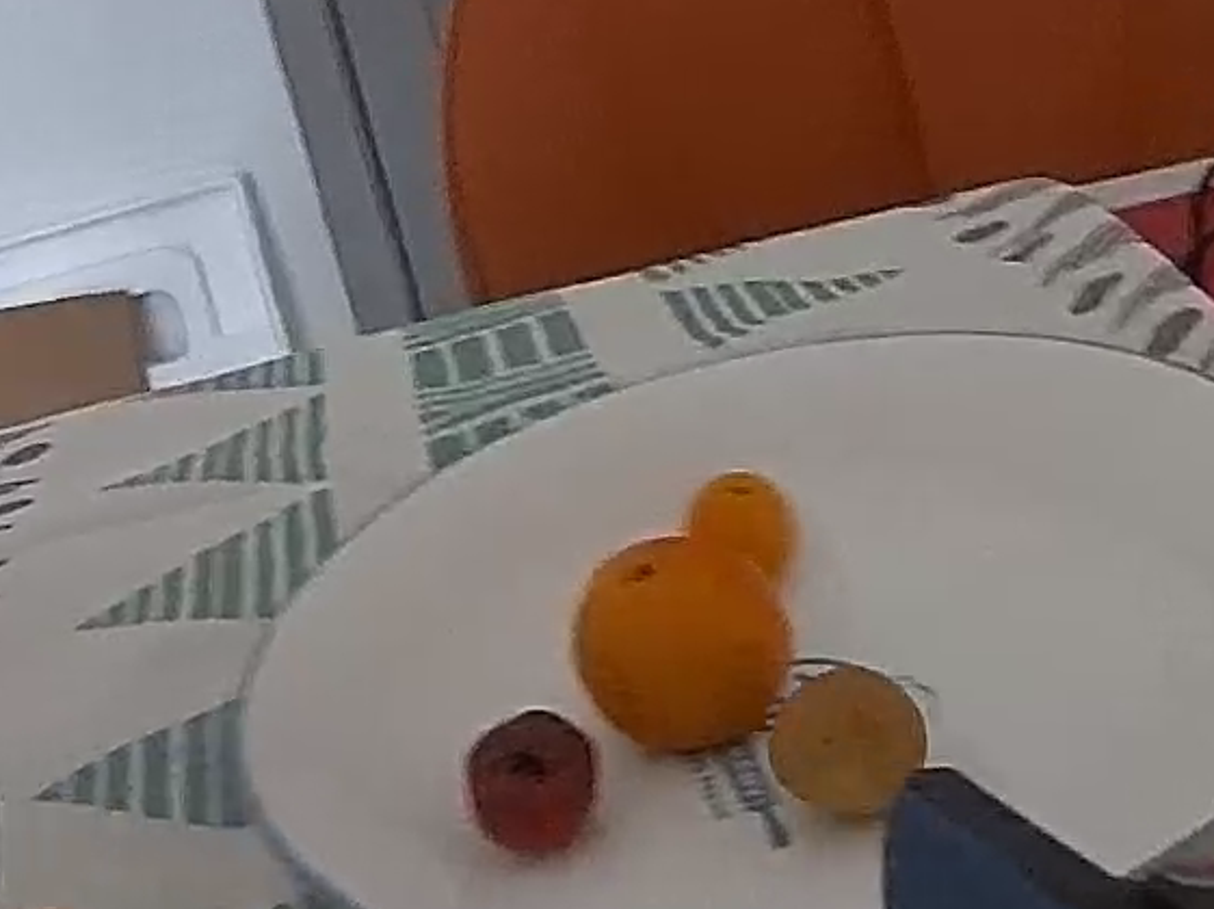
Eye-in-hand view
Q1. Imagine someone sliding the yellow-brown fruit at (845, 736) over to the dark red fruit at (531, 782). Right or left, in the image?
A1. left

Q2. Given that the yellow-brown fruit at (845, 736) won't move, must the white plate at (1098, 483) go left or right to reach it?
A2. left

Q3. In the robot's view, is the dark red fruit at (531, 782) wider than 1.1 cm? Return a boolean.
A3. true

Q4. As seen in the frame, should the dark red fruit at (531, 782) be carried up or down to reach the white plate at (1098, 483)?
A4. up

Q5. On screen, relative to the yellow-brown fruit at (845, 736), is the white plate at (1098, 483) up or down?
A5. up

